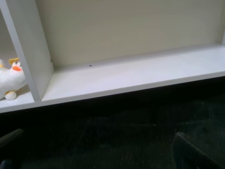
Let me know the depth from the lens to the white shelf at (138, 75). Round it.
35cm.
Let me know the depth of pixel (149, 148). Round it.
27cm.
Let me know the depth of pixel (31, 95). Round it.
31cm.
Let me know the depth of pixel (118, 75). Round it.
36cm.
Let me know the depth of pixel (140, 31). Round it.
44cm.
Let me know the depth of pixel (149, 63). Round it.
40cm.
